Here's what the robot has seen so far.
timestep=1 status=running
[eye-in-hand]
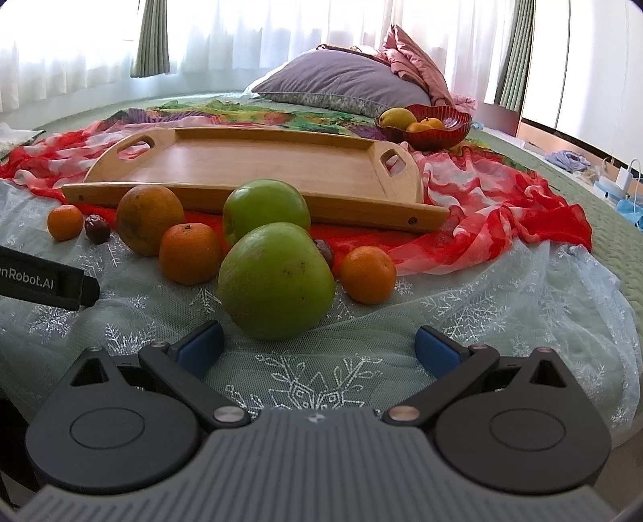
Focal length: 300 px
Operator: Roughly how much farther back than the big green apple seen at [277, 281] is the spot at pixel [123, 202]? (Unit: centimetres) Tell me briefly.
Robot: Just about 5.0 cm.
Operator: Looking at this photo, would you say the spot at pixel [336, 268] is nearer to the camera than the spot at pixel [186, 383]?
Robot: No.
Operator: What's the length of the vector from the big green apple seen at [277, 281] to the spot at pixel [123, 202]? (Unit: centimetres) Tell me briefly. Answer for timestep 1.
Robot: 13.6 cm or so.
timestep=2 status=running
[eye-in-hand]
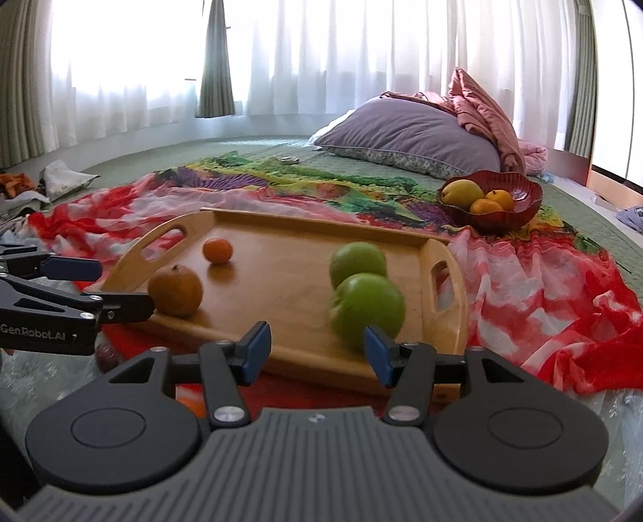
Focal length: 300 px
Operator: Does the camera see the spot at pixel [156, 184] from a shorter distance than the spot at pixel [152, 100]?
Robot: Yes.
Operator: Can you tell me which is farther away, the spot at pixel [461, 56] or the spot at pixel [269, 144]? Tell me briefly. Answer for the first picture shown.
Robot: Probably the spot at pixel [461, 56].
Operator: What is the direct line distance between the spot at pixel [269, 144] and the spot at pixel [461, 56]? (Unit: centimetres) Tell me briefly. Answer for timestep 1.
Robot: Close to 163.7 cm.
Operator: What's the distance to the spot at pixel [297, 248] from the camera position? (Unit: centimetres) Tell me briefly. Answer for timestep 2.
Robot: 38.0 cm, roughly.
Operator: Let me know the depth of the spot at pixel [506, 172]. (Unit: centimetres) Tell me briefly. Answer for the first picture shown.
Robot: The spot at pixel [506, 172] sits about 45.0 cm away.
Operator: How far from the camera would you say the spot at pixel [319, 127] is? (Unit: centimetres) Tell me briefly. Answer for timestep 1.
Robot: Depth: 57.2 cm.
